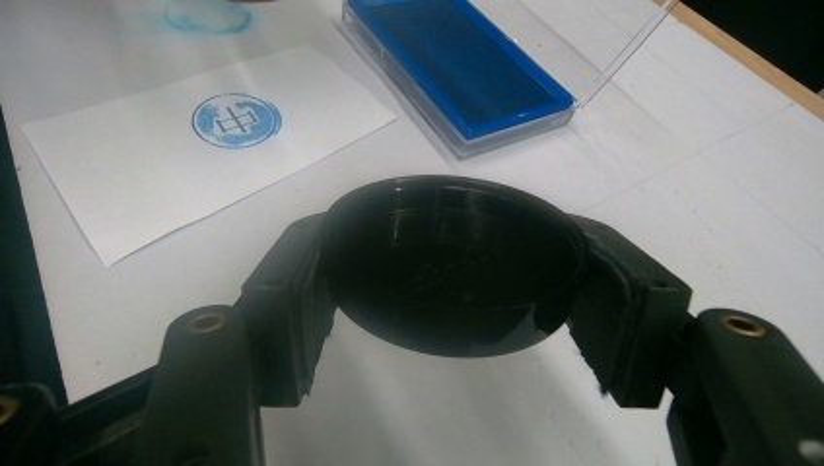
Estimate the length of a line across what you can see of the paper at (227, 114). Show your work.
True size ≈ 14.9 cm
Endpoints: (62, 197), (331, 62)
Size in pixels = √((331 − 62)² + (197 − 62)²) = 301 px
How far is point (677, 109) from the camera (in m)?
0.30
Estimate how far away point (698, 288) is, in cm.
20.5
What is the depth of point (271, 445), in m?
0.13
